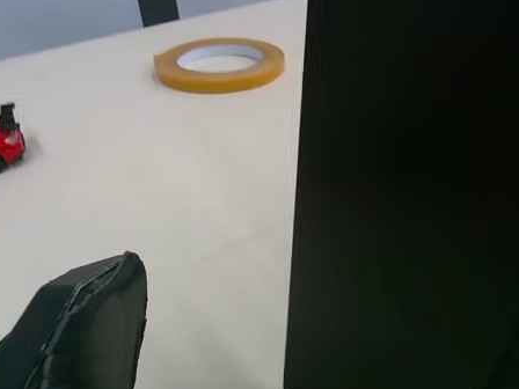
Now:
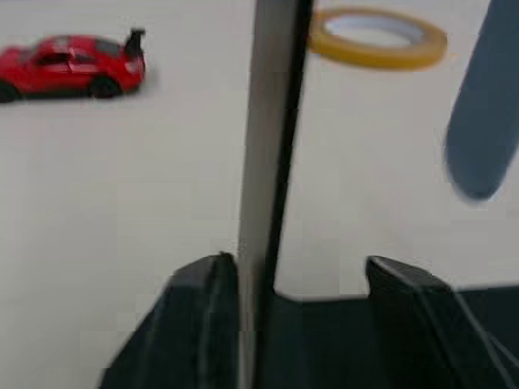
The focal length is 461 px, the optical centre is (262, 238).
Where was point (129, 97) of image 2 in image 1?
[15, 169]
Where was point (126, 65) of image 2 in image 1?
[6, 139]
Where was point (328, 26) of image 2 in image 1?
[180, 60]
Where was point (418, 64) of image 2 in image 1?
[264, 80]
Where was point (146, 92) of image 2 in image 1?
[31, 160]
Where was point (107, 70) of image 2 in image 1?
out of view
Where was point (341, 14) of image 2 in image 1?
[190, 48]
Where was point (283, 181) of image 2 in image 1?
moved
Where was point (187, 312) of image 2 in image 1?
on the gripper
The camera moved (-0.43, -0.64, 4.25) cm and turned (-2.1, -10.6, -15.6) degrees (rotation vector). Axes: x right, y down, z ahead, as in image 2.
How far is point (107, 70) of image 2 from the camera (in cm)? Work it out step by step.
In image 1: out of view, so can't triangulate
Depth ≈ 27.0 cm
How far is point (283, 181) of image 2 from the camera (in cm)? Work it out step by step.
In image 1: it moved, so can't triangulate
Depth ≈ 6.5 cm
